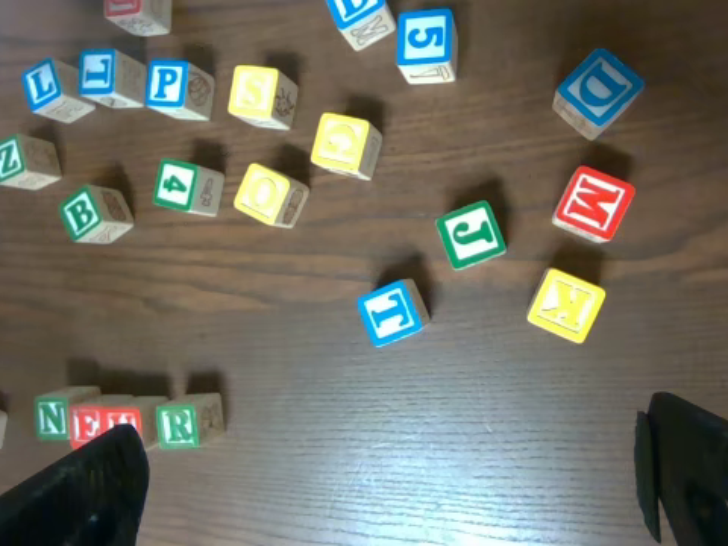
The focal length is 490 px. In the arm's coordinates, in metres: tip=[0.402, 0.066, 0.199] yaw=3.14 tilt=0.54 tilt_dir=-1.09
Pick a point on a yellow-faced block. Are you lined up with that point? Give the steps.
Yellow-faced block: at (346, 150)
Where the gripper would land: (470, 344)
Error right in the picture: about -0.066 m
Error up in the picture: about 0.112 m
Picture right, in the arm's axes = (cos(yaw), sin(yaw)) = (cos(3.14), sin(3.14)) = (-1.000, 0.002)
Picture up, in the arm's axes = (-sin(yaw), cos(yaw)) = (-0.002, -1.000)
Move = error right * picture right + error up * picture up = -0.066 * (-1.000, 0.002) + 0.112 * (-0.002, -1.000) = (0.066, -0.112) m
New position = tip + move = (0.402, 0.066) + (0.066, -0.112) = (0.468, -0.046) m
Length of the move = sqrt(0.066^2 + (-0.112)^2) = 0.130 m
Lined up (within 0.02 m)? 0.130 >= 0.02, so no
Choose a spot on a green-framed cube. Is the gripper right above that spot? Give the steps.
Green-framed cube: at (467, 228)
Where the gripper would land: (470, 344)
Error right in the picture: about 0.002 m
Error up in the picture: about 0.066 m
Picture right, in the arm's axes = (cos(yaw), sin(yaw)) = (cos(3.14), sin(3.14)) = (-1.000, 0.002)
Picture up, in the arm's axes = (-sin(yaw), cos(yaw)) = (-0.002, -1.000)
Move = error right * picture right + error up * picture up = 0.002 * (-1.000, 0.002) + 0.066 * (-0.002, -1.000) = (-0.002, -0.066) m
New position = tip + move = (0.402, 0.066) + (-0.002, -0.066) = (0.400, 0.000) m
Length of the move = sqrt((-0.002)^2 + (-0.066)^2) = 0.066 m
Lined up (within 0.02 m)? 0.066 >= 0.02, so no
